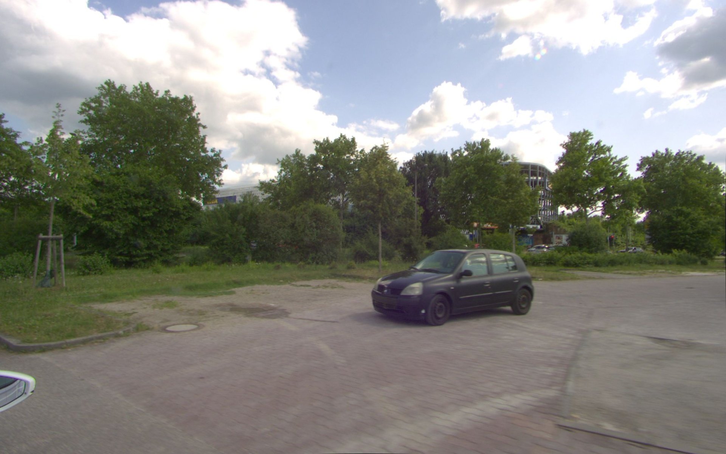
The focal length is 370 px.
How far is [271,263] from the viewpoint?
18771 mm

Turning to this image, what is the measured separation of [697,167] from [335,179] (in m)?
46.2

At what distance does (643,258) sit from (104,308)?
31.7 meters

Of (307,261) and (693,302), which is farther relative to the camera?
(307,261)

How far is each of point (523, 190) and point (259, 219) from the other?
48.3 ft

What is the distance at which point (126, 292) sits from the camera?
32.4 ft

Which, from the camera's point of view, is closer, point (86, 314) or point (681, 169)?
point (86, 314)

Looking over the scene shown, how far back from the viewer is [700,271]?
964 inches

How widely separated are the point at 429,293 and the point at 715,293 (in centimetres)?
1358

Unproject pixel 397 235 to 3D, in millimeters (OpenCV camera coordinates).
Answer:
(2356, 67, 25909)

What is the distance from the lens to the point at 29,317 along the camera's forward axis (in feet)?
22.1

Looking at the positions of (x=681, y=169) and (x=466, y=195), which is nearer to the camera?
(x=466, y=195)

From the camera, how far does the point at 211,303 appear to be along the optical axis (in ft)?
29.8

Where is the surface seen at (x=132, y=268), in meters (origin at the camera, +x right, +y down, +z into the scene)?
(-10.24, 1.46, 16.49)

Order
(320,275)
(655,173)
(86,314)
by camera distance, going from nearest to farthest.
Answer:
(86,314), (320,275), (655,173)

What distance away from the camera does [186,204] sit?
69.8ft

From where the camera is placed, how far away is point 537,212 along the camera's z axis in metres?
19.1

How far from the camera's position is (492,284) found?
24.5 ft

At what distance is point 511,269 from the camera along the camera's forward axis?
824 cm

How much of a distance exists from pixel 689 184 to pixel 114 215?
5717 cm

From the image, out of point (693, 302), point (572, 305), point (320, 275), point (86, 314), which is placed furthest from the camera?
point (320, 275)

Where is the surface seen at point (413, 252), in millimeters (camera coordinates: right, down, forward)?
(3474, 1262, 25831)

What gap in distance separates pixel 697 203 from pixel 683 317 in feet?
178
